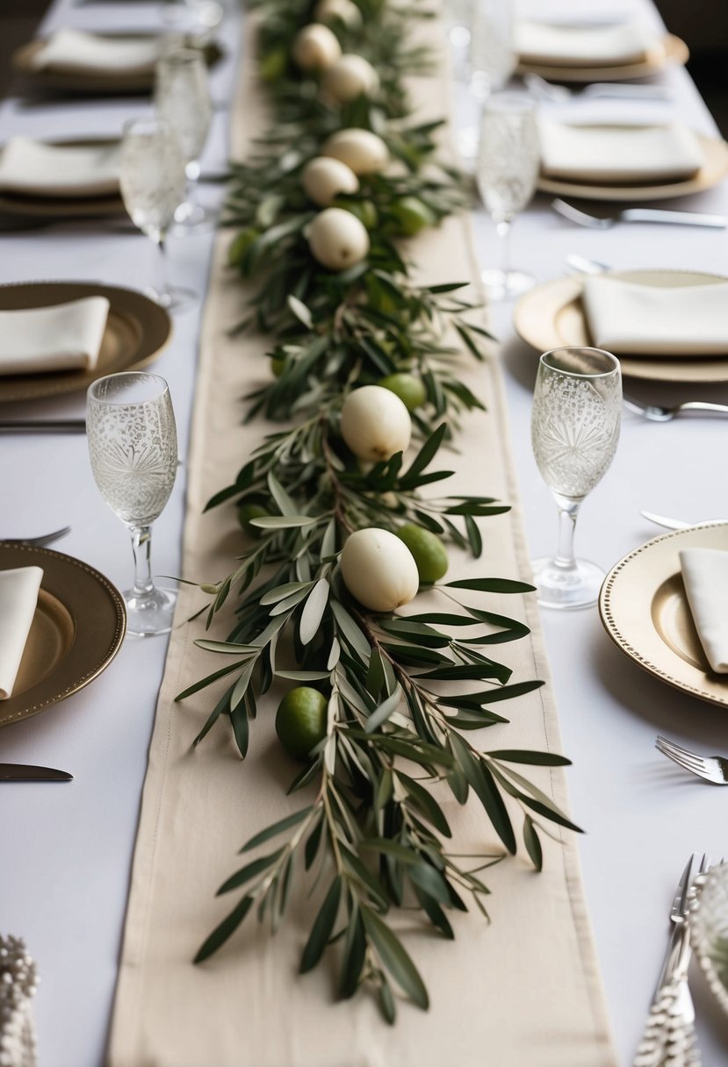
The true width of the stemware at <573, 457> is 0.2 feet.
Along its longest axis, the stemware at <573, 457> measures 0.7 feet.
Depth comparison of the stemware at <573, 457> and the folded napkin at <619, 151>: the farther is the folded napkin.
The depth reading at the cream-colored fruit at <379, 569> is 4.5 feet.
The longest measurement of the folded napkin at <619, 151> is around 0.6 feet.
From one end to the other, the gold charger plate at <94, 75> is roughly 0.9 feet.
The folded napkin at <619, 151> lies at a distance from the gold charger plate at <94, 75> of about 2.5 feet.
